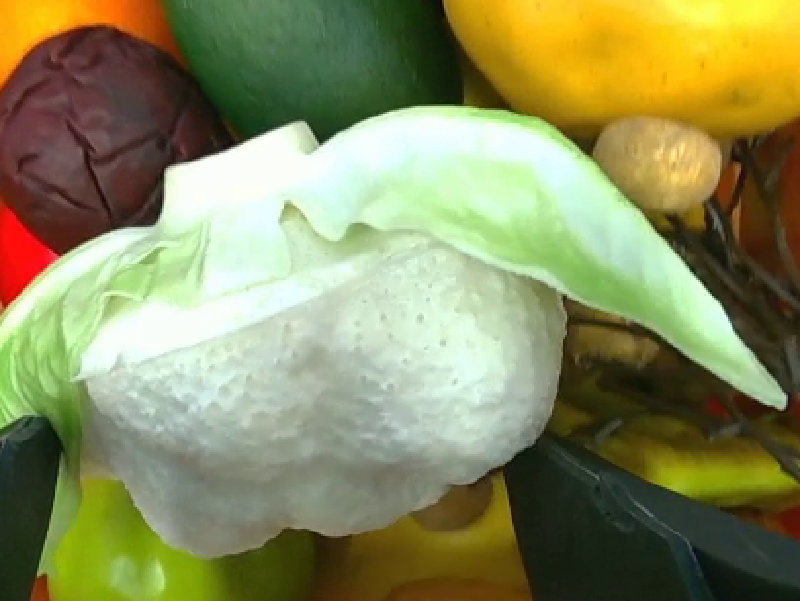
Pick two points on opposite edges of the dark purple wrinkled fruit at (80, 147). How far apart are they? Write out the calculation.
Physical span: about 5.4 cm
Endpoints: (16, 212), (170, 57)
Span in pixels = sqrt((170 - 16)^2 + (212 - 57)^2) = 218 px
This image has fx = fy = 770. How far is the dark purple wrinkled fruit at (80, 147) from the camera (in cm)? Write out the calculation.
Depth = focal length * physical span / span in pixels = 770 * 5.4 / 218 = 19.1 cm
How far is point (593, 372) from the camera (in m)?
0.17
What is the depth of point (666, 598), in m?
0.09
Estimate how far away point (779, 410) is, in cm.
15.0
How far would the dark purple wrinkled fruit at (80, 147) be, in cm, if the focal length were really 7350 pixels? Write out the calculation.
Depth = focal length * physical span / span in pixels = 7350 * 5.4 / 218 = 182.1 cm
